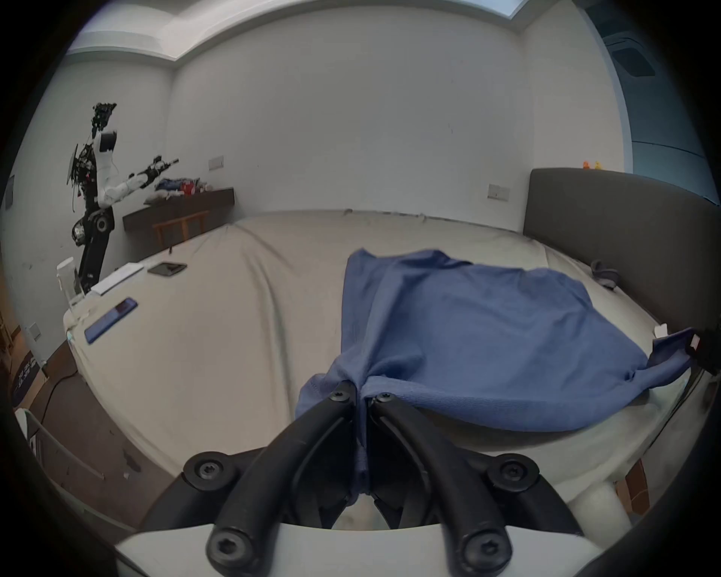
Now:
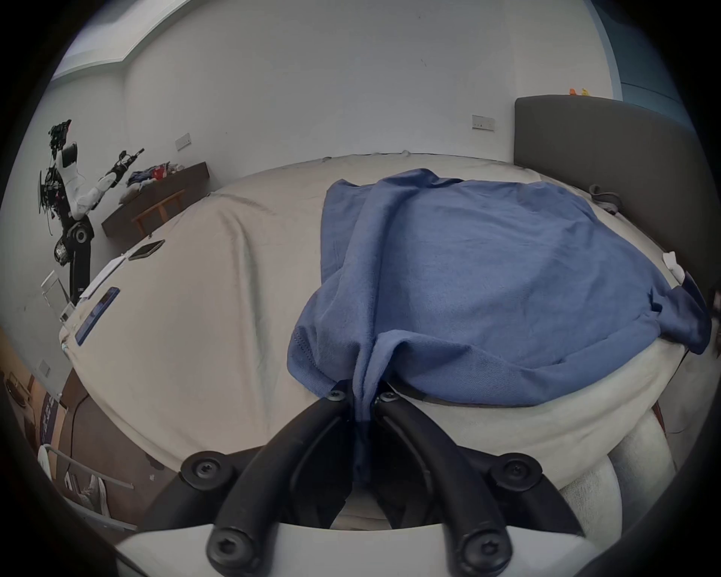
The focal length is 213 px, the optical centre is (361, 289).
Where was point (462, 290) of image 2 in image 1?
[451, 386]
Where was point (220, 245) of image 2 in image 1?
[247, 297]
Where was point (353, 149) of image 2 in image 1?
[374, 205]
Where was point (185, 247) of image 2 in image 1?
[210, 285]
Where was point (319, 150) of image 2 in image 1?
[342, 201]
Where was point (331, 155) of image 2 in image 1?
[352, 208]
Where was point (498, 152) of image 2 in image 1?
[509, 221]
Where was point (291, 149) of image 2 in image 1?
[316, 195]
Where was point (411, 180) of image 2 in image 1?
[424, 262]
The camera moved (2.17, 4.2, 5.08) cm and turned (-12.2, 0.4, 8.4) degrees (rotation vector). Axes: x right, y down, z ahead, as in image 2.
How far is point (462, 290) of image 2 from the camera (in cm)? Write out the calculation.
Same point in image 1: (451, 386)
Lens distortion: too large to triangulate
Estimated depth ≈ 16.1 cm
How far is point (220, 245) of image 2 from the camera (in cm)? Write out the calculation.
Same point in image 1: (247, 297)
Lens distortion: too large to triangulate
Estimated depth ≈ 30.2 cm
